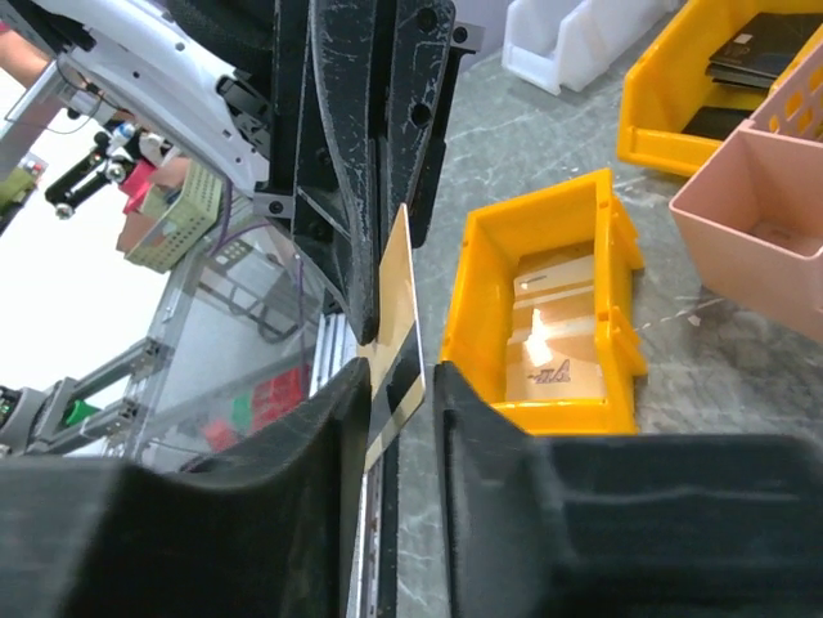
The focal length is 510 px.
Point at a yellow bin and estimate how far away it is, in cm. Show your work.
Location: (542, 337)
Opposite edges: (452, 305), (630, 301)
Apparent size = sqrt((630 - 452)^2 + (305 - 301)^2) = 178 px
Actual size: about 12.7 cm
Distance from the camera = focal length * actual size / apparent size = 510 * 12.7 / 178 = 36.4 cm
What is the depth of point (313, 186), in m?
0.202
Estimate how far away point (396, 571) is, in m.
0.382
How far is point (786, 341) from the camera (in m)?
0.303
